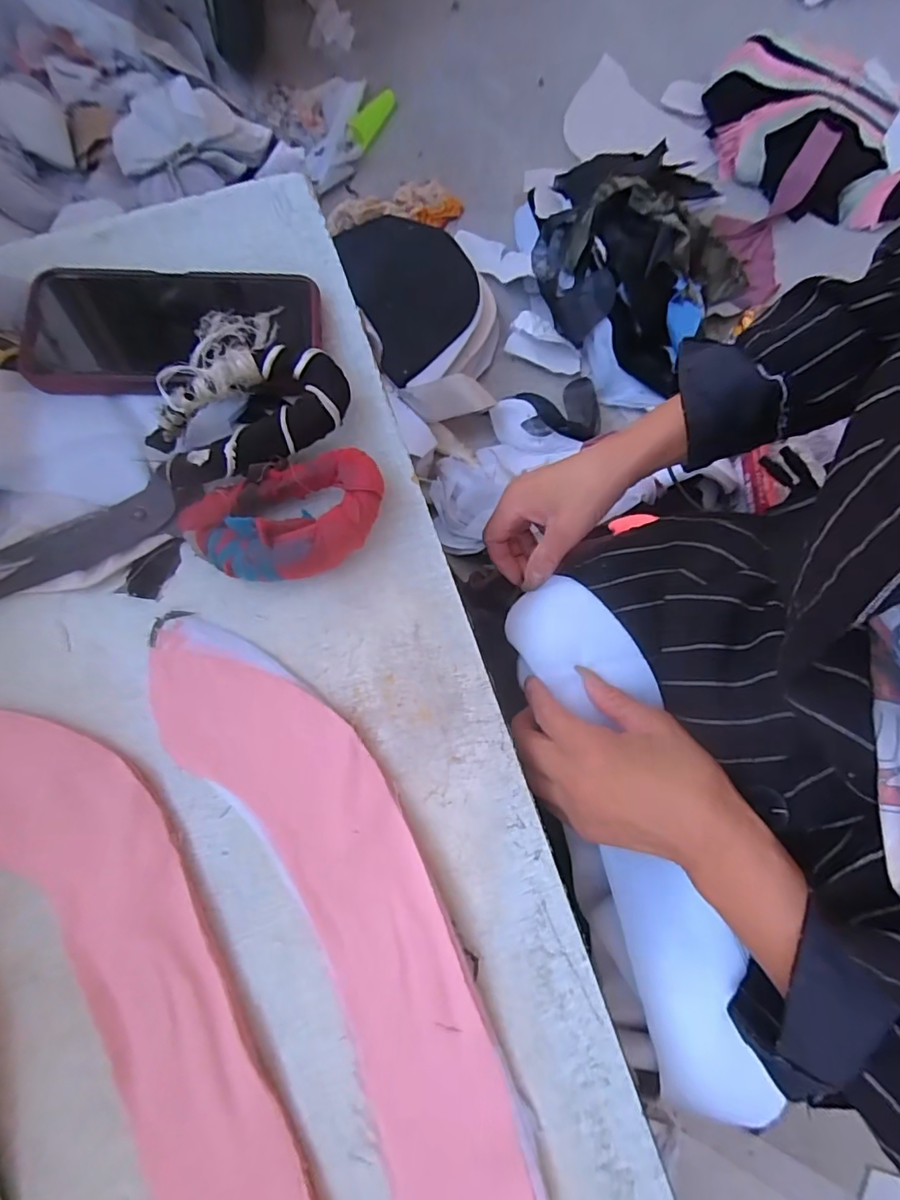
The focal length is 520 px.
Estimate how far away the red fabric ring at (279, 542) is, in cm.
29.3
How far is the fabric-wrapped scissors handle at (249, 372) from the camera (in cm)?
29.6
